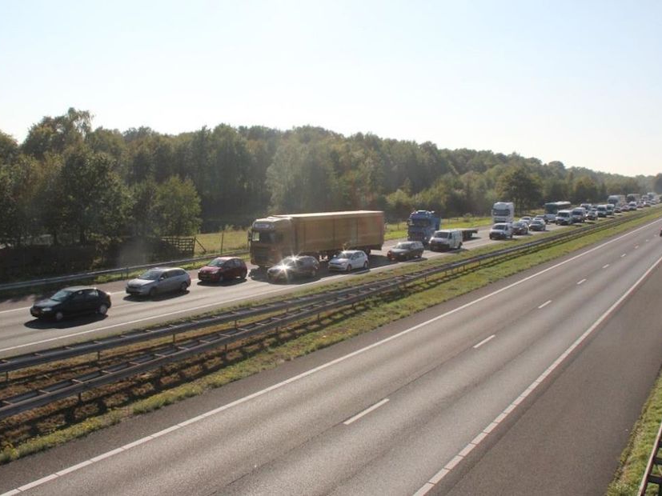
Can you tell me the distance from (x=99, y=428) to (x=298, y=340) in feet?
30.3

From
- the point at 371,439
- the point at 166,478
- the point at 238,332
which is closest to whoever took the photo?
the point at 166,478

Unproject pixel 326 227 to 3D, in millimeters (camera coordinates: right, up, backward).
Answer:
(-324, 1520, -42370)

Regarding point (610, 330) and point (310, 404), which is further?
point (610, 330)

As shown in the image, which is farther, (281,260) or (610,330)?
(281,260)

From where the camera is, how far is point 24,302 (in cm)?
2851

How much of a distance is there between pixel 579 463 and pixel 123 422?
9.93 metres

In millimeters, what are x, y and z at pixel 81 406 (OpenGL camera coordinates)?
(-6063, -3857, -13522)

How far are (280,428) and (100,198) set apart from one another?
105 ft

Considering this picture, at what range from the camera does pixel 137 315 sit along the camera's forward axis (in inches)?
1014

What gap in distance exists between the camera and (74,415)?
13001 millimetres

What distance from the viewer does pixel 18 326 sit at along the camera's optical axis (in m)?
23.3

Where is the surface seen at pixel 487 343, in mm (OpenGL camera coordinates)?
(5709, -3493, -20987)

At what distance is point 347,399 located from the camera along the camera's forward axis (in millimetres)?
14884

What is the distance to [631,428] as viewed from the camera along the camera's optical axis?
13.7 meters

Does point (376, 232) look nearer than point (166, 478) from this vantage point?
No

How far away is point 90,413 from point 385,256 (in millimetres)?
37980

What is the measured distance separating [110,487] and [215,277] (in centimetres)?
2507

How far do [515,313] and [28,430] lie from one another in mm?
20850

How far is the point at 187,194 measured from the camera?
157 ft

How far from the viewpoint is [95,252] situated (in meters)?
39.5

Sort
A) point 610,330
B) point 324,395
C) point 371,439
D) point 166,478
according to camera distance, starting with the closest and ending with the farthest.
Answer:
point 166,478
point 371,439
point 324,395
point 610,330

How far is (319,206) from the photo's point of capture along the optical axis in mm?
72318
